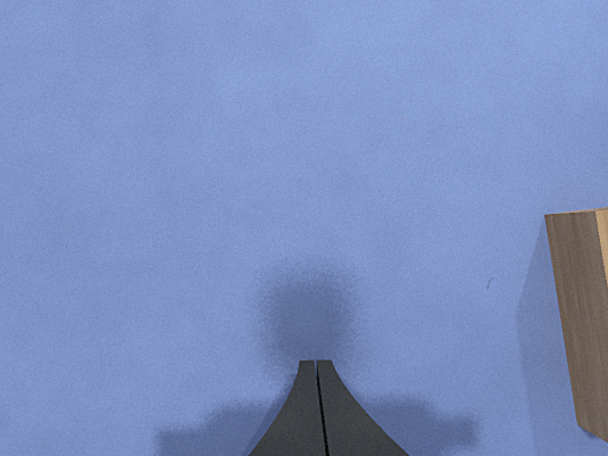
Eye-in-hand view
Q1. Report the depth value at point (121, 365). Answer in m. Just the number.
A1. 0.150

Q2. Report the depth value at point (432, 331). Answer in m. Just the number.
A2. 0.167

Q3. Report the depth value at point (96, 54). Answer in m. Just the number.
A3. 0.149

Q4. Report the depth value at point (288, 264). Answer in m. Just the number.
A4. 0.159

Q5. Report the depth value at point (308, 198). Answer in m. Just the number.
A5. 0.161

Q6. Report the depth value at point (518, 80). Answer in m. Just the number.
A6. 0.174

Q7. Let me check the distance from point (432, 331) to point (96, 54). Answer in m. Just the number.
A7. 0.184

